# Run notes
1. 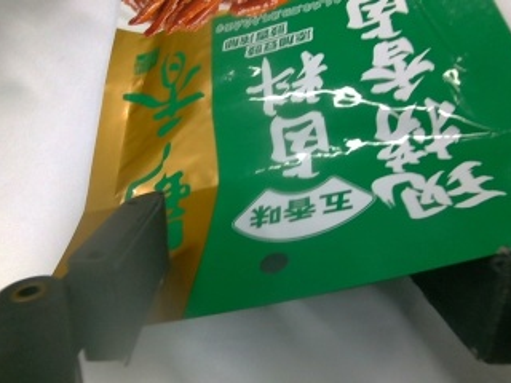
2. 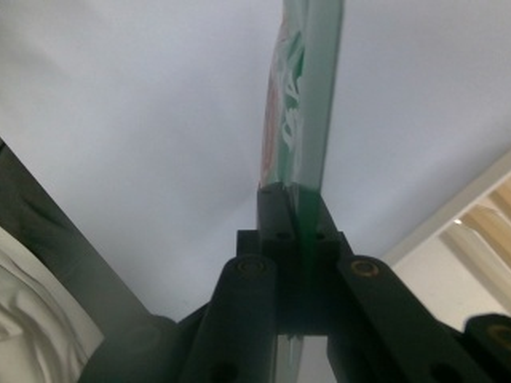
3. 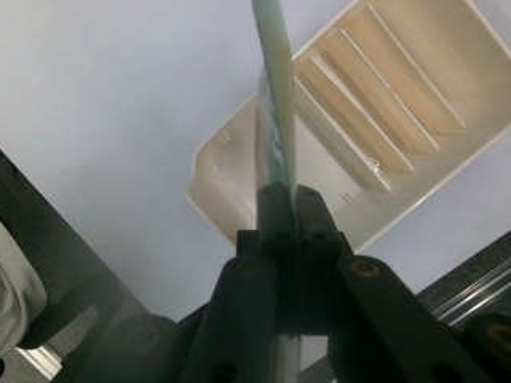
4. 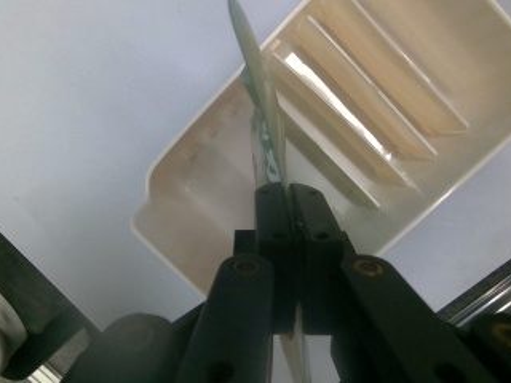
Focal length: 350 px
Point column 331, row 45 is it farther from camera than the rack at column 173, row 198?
no

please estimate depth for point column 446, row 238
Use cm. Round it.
30

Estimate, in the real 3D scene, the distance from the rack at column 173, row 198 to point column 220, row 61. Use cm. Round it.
12

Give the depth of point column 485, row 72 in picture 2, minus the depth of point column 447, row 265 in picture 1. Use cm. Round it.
20

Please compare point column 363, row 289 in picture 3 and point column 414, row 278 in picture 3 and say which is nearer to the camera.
point column 363, row 289 in picture 3

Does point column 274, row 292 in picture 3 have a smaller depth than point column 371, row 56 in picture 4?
yes

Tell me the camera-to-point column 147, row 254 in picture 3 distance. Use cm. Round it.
37

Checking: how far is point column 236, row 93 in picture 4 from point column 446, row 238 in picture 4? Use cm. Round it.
22

